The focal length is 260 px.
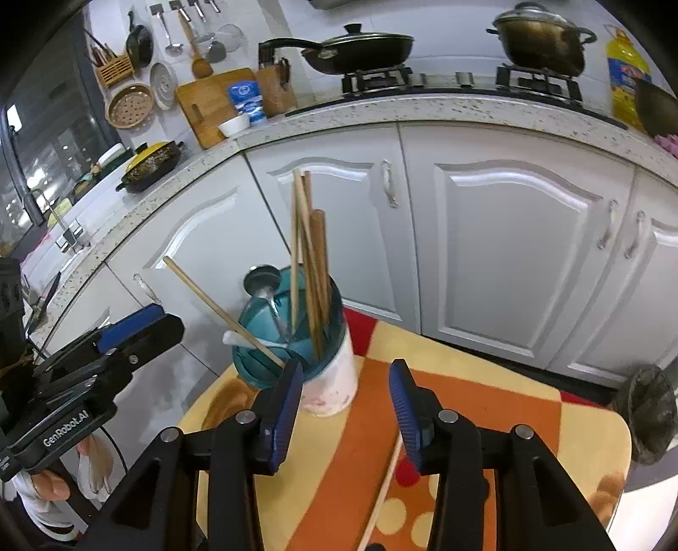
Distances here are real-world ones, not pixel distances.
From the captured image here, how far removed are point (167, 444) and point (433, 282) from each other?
0.651m

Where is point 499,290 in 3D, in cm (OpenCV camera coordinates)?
(36.8, -2.4, 53.0)

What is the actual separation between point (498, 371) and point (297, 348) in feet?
0.791

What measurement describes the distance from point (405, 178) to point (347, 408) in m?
0.418

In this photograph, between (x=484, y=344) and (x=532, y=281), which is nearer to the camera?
(x=532, y=281)

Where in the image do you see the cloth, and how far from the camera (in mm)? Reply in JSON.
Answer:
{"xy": [487, 390], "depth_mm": 254}

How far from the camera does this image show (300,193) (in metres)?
0.208

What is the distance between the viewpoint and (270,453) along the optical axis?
0.222ft

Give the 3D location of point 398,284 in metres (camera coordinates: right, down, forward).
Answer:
(0.160, -0.046, 0.714)

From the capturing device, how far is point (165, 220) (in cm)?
48.7

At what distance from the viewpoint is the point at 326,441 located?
0.270 metres

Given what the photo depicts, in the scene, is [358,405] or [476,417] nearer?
[476,417]

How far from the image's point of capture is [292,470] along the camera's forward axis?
0.827 ft

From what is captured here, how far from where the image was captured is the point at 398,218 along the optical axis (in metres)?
0.543

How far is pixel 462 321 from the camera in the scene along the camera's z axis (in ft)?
2.251

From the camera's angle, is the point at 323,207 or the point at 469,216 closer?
the point at 469,216

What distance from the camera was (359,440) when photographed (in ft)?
0.859

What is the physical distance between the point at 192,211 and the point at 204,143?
352 mm
